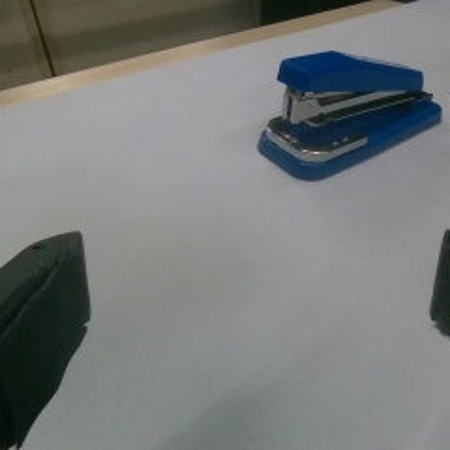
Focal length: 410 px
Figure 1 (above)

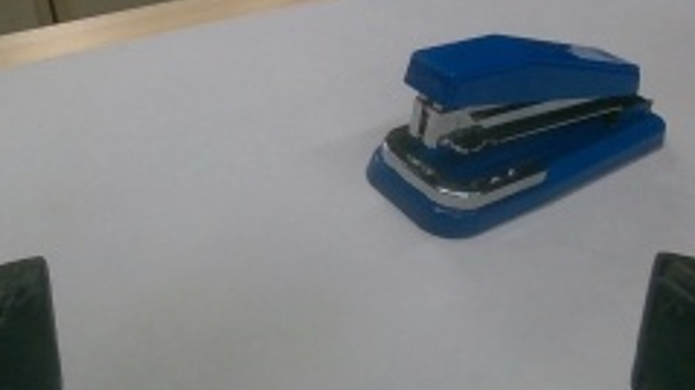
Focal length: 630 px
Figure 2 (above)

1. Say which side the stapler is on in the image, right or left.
Right
